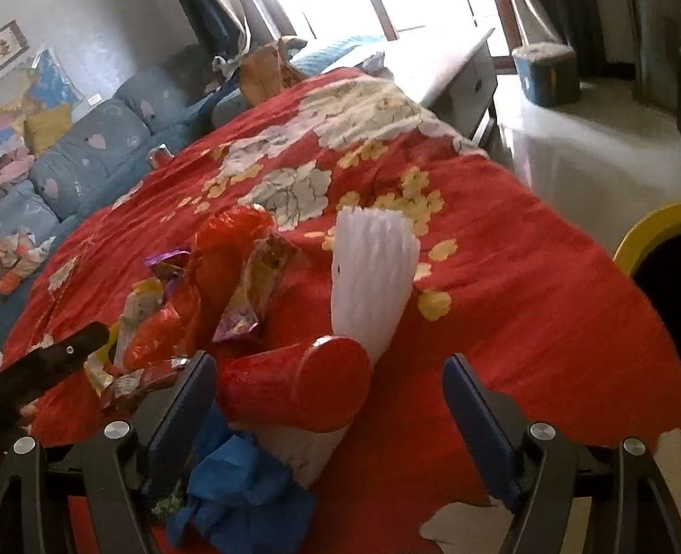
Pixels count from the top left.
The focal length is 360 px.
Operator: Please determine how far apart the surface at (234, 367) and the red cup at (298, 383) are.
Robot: 4.5 centimetres
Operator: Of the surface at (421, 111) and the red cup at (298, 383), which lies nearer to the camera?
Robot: the red cup at (298, 383)
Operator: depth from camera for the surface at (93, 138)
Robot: 196.2 centimetres
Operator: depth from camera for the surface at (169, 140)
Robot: 189.1 centimetres
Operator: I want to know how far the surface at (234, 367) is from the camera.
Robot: 13.6 centimetres
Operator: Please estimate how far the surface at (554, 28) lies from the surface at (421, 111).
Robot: 161.1 centimetres
